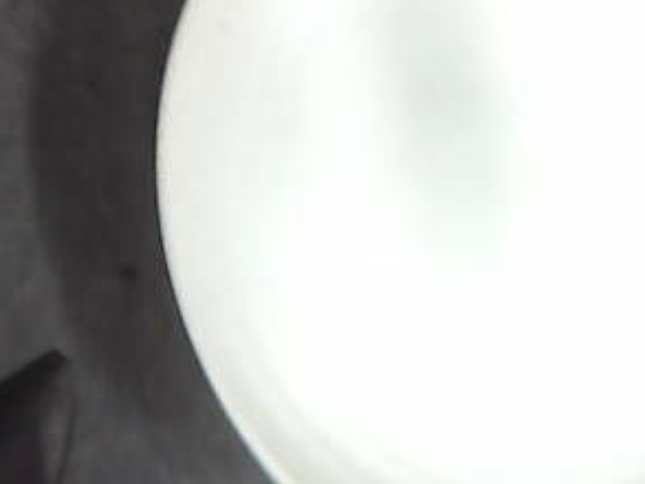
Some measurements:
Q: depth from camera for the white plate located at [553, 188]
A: The camera sees the white plate located at [553, 188] at a depth of 0.259 m.
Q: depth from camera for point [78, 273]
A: The camera sees point [78, 273] at a depth of 0.242 m.
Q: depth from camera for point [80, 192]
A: The camera sees point [80, 192] at a depth of 0.243 m.
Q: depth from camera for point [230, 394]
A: The camera sees point [230, 394] at a depth of 0.219 m.
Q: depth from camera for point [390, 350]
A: The camera sees point [390, 350] at a depth of 0.247 m.
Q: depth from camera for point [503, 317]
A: The camera sees point [503, 317] at a depth of 0.254 m.
